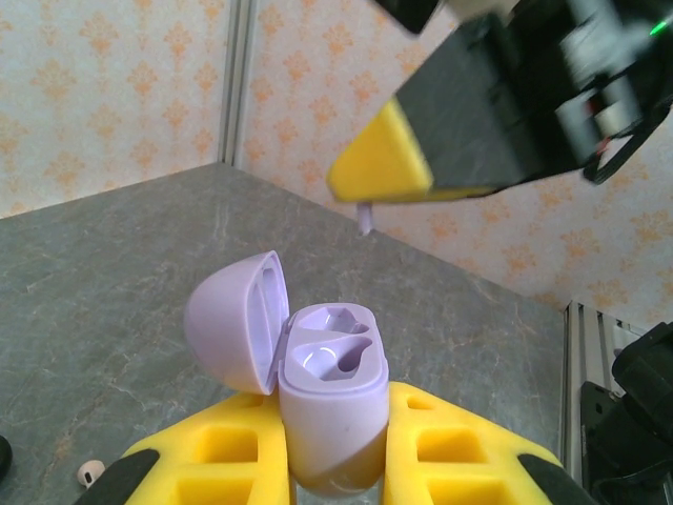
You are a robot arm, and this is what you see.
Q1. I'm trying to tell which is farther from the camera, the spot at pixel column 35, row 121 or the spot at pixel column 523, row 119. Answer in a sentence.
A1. Ranking the spot at pixel column 35, row 121 and the spot at pixel column 523, row 119 by depth, the farther comes out as the spot at pixel column 35, row 121.

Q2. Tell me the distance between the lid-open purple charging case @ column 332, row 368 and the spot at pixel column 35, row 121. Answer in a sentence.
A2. From the lid-open purple charging case @ column 332, row 368 to the spot at pixel column 35, row 121 it is 646 millimeters.

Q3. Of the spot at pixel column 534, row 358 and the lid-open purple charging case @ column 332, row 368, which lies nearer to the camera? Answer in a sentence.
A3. When the spot at pixel column 534, row 358 and the lid-open purple charging case @ column 332, row 368 are compared by distance to the camera, the closer is the lid-open purple charging case @ column 332, row 368.

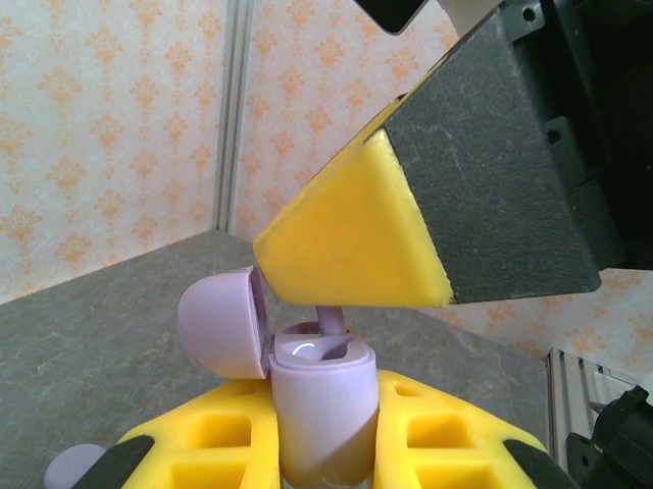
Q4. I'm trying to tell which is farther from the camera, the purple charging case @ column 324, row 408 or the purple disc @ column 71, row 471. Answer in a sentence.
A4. Ranking the purple charging case @ column 324, row 408 and the purple disc @ column 71, row 471 by depth, the farther comes out as the purple disc.

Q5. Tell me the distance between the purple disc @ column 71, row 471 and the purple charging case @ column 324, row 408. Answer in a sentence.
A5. From the purple disc @ column 71, row 471 to the purple charging case @ column 324, row 408 it is 386 millimeters.

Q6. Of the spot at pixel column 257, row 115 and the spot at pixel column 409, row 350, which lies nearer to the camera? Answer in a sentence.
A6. When the spot at pixel column 257, row 115 and the spot at pixel column 409, row 350 are compared by distance to the camera, the closer is the spot at pixel column 409, row 350.

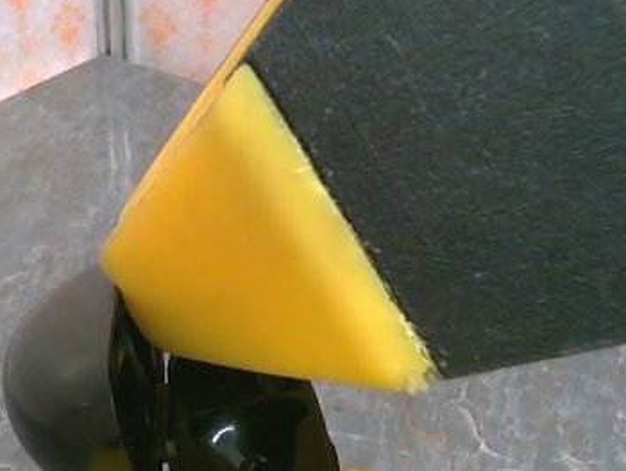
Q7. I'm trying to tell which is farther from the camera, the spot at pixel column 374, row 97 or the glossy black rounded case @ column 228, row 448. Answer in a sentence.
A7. Ranking the spot at pixel column 374, row 97 and the glossy black rounded case @ column 228, row 448 by depth, the farther comes out as the glossy black rounded case @ column 228, row 448.

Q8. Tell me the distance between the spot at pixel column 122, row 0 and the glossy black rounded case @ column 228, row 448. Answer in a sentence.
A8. From the spot at pixel column 122, row 0 to the glossy black rounded case @ column 228, row 448 it is 850 millimeters.

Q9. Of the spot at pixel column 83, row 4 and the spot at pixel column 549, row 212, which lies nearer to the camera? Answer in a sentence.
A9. When the spot at pixel column 83, row 4 and the spot at pixel column 549, row 212 are compared by distance to the camera, the closer is the spot at pixel column 549, row 212.

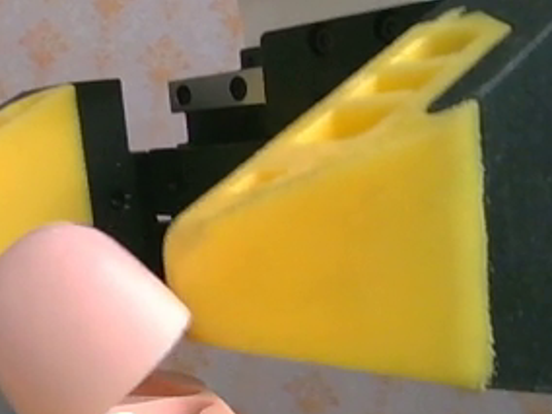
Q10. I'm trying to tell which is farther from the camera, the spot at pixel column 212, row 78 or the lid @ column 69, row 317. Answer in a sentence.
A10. Ranking the spot at pixel column 212, row 78 and the lid @ column 69, row 317 by depth, the farther comes out as the spot at pixel column 212, row 78.

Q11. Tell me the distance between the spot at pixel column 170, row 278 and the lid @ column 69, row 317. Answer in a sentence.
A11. From the spot at pixel column 170, row 278 to the lid @ column 69, row 317 it is 24 millimeters.

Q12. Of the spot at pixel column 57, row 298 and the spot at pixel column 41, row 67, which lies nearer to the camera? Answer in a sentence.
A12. When the spot at pixel column 57, row 298 and the spot at pixel column 41, row 67 are compared by distance to the camera, the closer is the spot at pixel column 57, row 298.

